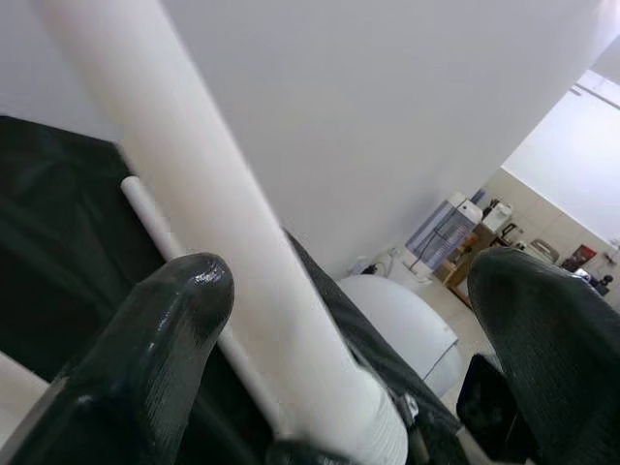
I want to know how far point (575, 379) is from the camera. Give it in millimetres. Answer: 64 millimetres
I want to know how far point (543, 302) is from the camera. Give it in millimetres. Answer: 72 millimetres
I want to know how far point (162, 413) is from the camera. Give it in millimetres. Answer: 63 millimetres
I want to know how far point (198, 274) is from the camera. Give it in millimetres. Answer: 82 millimetres
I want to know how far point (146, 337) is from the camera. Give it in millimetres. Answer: 61 millimetres
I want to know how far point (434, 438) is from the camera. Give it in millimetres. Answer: 205 millimetres
